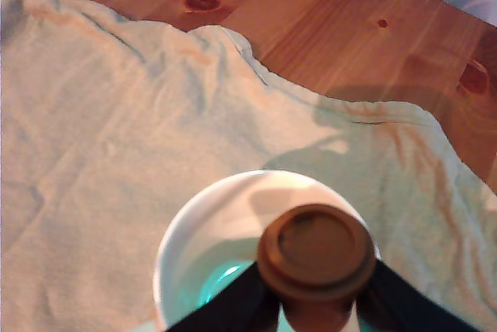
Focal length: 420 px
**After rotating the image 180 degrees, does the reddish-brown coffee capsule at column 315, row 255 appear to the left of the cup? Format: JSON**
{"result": "yes"}

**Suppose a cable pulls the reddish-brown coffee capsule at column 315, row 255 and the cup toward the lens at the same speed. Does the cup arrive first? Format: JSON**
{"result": "no"}

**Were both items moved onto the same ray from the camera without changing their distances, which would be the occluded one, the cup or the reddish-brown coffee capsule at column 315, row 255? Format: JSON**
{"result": "the cup"}

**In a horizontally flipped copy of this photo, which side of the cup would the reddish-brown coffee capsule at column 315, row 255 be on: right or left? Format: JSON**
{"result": "left"}

